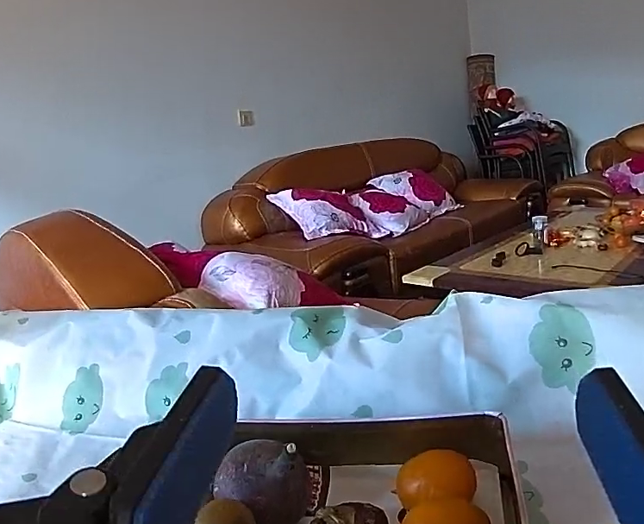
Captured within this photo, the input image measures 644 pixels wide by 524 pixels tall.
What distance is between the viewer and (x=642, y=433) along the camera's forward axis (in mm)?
84

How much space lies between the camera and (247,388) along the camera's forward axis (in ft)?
1.219

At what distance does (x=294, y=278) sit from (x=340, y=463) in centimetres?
131.4

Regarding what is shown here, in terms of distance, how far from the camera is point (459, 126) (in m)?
4.417

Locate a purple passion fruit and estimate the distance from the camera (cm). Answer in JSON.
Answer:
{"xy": [260, 484], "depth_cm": 23.9}

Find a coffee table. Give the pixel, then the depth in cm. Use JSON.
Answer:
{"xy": [553, 260], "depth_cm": 170.0}

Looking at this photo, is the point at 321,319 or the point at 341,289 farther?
the point at 341,289

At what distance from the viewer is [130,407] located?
390 mm

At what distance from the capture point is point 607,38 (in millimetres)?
3616

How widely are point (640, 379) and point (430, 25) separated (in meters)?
4.430

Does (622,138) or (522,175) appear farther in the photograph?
(522,175)

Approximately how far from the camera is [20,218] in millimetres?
2211

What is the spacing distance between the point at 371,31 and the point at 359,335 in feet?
12.324

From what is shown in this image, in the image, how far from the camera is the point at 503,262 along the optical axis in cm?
176.8

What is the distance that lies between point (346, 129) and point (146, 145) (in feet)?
4.784

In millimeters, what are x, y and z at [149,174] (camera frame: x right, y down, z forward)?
(-915, -441, 2657)

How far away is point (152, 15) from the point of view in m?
2.562

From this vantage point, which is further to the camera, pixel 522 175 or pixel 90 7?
pixel 522 175

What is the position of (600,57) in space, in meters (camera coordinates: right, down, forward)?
(2.264, -1.695, 3.703)
